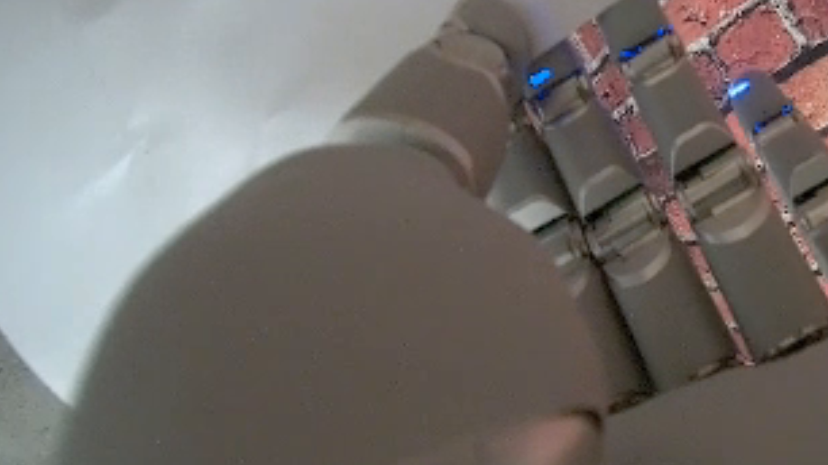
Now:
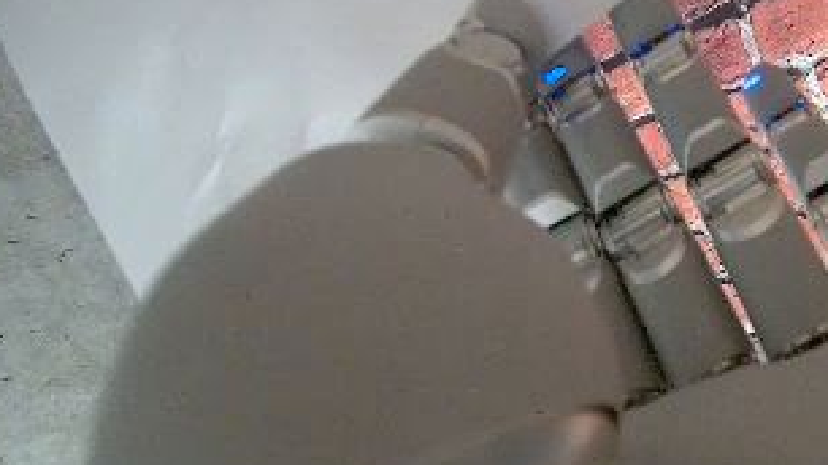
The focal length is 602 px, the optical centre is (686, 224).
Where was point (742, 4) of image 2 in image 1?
out of view
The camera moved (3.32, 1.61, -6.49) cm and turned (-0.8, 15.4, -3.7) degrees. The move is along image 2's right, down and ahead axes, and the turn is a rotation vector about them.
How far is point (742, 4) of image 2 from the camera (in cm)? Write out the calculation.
Same point in image 1: out of view, so can't triangulate
Depth ≈ 56.4 cm
